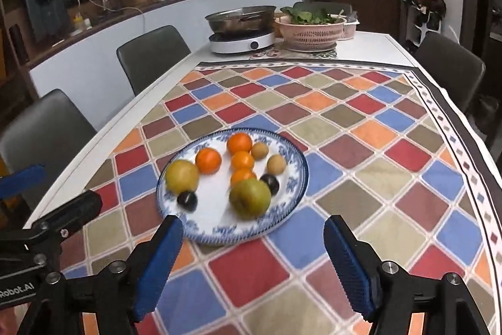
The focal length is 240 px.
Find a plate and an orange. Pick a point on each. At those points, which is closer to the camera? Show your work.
Plate: at (213, 224), depth ≈ 28.3 cm
Orange: at (206, 159), depth ≈ 34.5 cm
Compare the depths: 28.3 < 34.5
Closer to the camera: plate
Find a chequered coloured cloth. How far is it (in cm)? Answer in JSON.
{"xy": [257, 315], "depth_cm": 19.9}
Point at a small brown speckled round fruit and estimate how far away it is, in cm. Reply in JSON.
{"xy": [276, 162], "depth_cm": 33.6}
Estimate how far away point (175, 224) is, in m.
0.11
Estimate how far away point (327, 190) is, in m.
0.31
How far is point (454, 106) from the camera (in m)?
0.43
